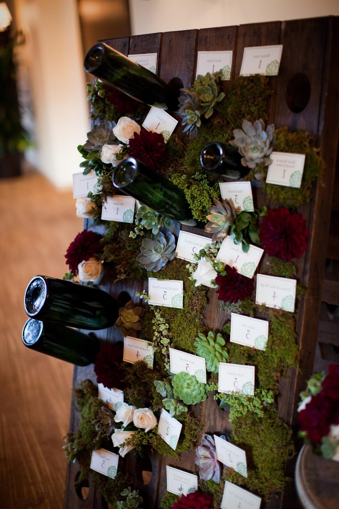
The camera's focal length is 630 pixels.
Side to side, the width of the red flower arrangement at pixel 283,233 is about 0.11 metres.
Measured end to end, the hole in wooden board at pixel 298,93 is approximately 0.09 metres.
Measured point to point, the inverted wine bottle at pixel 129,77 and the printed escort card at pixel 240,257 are 0.48 metres apart.
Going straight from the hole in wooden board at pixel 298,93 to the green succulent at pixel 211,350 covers 0.61 metres.
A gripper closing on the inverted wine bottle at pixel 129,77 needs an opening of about 0.07 metres.
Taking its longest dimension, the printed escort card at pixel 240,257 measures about 0.09 metres.
